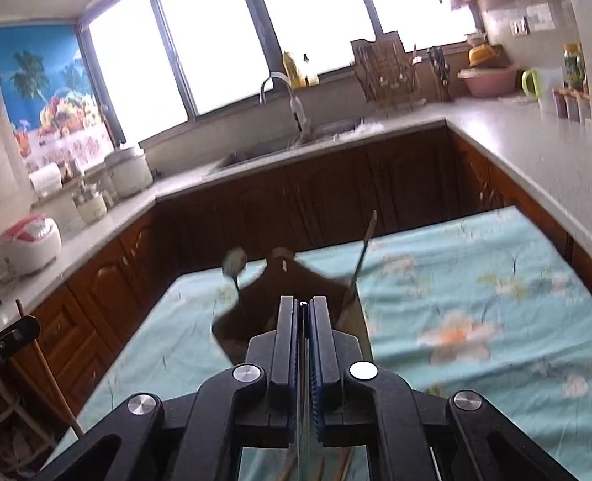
Tell me the distance from the viewpoint to the point at [405, 84]. In metres, please. Answer in JSON. -> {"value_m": 1.45}
Would you say the point at [110, 397] or the point at [259, 28] is farther from the camera? Answer in JSON. -> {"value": "point at [259, 28]"}
Where along the depth axis is the point at [304, 121], counting from the camera? In metres, please. Answer in JSON. -> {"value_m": 1.67}
Which is closer to the camera if you compare the point at [277, 266] and the point at [434, 89]? Answer in JSON. -> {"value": "point at [277, 266]"}
